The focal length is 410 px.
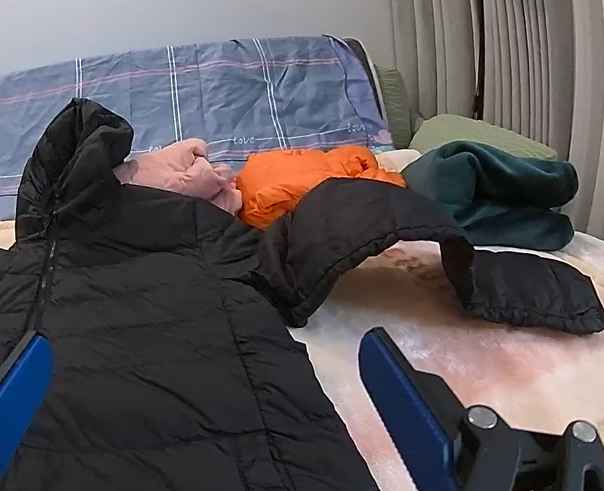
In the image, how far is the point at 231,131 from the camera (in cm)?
117.8

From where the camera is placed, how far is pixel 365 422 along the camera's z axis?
254 mm

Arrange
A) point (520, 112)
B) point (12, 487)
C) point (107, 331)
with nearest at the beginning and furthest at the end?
1. point (12, 487)
2. point (107, 331)
3. point (520, 112)

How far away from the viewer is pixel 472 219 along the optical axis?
50.0 cm

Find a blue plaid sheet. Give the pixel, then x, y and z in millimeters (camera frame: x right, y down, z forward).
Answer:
(214, 89), at (-261, -488, 1188)

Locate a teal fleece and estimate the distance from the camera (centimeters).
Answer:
(500, 195), 50.7 centimeters

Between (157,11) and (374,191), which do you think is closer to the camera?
(374,191)

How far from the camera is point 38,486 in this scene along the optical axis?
16.2 cm

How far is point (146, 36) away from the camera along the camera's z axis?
4.000 ft

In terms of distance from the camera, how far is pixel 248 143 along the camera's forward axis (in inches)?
46.49

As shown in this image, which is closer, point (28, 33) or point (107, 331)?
point (107, 331)

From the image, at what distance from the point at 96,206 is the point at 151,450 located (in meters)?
0.32

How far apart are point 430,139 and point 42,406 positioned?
126.0 cm

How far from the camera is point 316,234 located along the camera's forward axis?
1.180ft

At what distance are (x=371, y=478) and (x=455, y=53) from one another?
1.42 m

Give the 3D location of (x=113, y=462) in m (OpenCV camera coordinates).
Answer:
(-0.100, 0.127, 0.191)

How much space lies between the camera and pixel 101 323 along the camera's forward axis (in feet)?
1.05

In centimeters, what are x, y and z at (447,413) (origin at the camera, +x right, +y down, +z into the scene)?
(3.4, 3.7, 8.3)

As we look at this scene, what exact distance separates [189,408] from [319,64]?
128.0 cm

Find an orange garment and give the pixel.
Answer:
(300, 182)

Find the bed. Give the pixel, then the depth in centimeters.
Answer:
(513, 375), 27.8 centimeters
